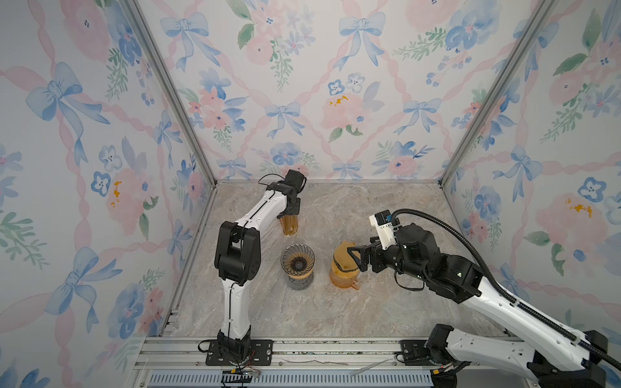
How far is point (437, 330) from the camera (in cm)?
68.8
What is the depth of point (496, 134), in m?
0.94
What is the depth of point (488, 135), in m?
0.98
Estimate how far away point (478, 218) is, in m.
1.02
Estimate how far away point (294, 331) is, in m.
0.80
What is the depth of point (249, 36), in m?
0.80
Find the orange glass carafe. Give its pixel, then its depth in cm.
(345, 282), 90.0 cm
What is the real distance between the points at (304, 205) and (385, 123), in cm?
51.1
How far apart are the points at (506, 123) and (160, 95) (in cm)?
126.8
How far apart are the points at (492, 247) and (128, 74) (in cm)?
138.3
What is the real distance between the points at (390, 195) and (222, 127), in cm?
84.6
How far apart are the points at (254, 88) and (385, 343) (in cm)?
102.4
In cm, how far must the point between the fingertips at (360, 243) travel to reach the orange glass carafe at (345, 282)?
27.4
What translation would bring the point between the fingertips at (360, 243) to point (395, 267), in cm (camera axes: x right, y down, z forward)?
6.0, 3.7, -12.0
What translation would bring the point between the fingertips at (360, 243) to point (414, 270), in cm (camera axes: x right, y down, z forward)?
8.8, 3.3, -16.4
